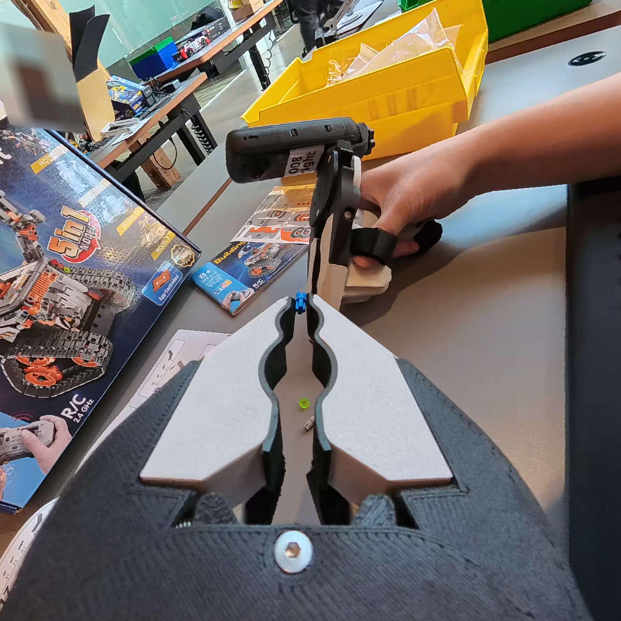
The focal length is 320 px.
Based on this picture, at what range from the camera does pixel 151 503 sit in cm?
5.8

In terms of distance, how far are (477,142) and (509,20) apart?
0.502 metres

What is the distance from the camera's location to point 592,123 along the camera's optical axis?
0.779ft

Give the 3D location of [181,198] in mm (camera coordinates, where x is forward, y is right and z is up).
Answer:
(671, -267, 230)

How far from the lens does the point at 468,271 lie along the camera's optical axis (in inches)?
10.95

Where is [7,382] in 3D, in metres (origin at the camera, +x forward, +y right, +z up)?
(0.270, -0.263, -0.064)

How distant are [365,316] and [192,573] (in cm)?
25.3

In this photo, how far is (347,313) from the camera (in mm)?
297

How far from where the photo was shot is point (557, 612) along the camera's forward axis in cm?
4.5

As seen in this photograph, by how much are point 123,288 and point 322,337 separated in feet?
1.066

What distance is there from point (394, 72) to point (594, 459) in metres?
0.397

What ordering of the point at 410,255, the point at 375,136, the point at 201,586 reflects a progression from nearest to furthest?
1. the point at 201,586
2. the point at 410,255
3. the point at 375,136

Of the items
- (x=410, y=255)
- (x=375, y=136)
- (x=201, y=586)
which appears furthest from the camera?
(x=375, y=136)

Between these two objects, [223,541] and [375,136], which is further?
[375,136]

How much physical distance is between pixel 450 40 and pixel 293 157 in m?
0.359

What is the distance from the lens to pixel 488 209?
1.046ft

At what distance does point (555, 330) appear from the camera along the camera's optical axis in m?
0.220

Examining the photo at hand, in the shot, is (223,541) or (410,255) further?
(410,255)

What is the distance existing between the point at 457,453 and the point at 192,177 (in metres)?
0.793

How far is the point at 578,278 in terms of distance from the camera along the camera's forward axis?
0.219 metres

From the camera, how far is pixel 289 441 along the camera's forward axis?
0.770 ft

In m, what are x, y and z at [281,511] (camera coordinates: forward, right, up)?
(0.204, -0.019, -0.133)
